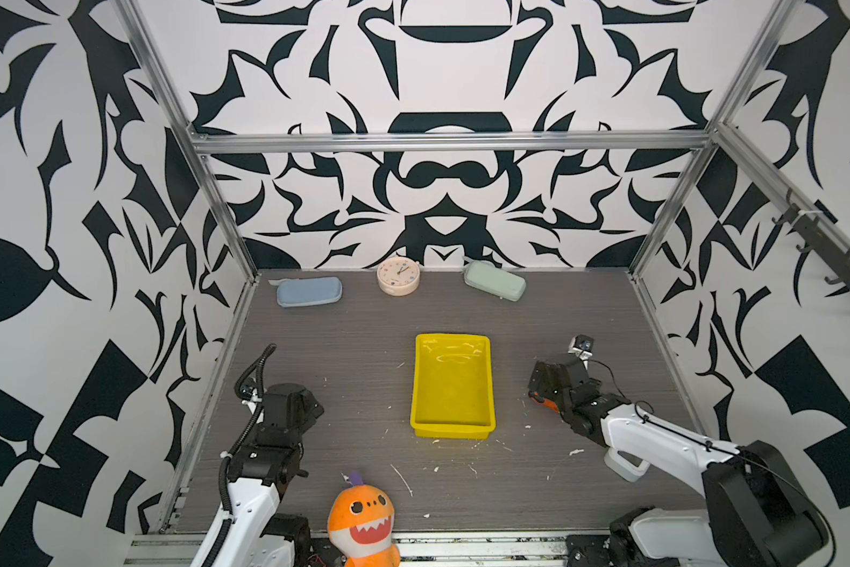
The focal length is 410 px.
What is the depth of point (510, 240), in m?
1.201
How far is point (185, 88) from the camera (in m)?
0.881
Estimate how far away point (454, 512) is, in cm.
81.1
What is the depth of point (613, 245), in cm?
121.5
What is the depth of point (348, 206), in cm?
111.5
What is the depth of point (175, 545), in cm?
78.5
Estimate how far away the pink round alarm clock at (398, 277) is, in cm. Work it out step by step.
Actual size ≈ 13.1 cm
Edge pixels: (375, 277), (420, 277)
Size in pixels = 420 - 375 = 45 px
Distance = focal length * actual size / size in pixels = 410 * 13.1 / 45 = 119.4 cm
